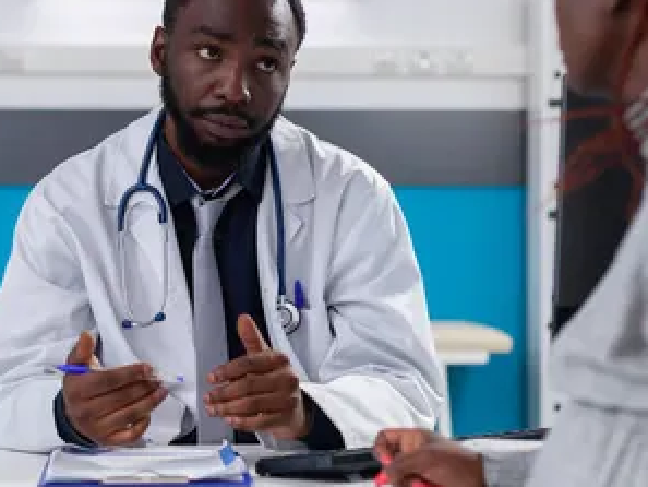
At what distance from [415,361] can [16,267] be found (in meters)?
0.52

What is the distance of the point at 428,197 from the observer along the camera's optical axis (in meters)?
4.94

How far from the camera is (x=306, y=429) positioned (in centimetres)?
172

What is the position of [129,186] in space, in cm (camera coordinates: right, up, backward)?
(-25, 7, -194)

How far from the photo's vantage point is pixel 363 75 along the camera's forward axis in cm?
491

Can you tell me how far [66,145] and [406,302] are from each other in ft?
10.00

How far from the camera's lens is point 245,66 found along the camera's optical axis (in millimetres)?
1932

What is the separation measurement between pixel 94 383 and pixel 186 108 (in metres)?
0.48

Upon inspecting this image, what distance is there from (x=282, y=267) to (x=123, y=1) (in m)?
3.17

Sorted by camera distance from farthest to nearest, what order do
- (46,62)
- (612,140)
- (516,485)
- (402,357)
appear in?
1. (46,62)
2. (402,357)
3. (516,485)
4. (612,140)

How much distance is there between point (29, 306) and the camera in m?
1.89

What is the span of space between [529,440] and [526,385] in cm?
342

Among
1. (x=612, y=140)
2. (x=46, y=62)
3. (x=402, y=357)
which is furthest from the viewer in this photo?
(x=46, y=62)

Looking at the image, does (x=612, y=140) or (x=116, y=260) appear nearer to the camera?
(x=612, y=140)

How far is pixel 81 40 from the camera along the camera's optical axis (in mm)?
4934

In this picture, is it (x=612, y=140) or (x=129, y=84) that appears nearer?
(x=612, y=140)

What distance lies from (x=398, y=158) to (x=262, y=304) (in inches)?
118

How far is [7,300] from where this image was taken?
75.2 inches

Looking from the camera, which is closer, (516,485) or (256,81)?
(516,485)

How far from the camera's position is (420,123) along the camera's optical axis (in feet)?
16.1

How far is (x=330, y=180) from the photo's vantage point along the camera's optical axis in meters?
2.03

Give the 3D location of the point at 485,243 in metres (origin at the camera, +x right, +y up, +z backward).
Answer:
(0.52, 0.00, -4.96)

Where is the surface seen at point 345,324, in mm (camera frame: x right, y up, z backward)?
(28, -103, -1941)
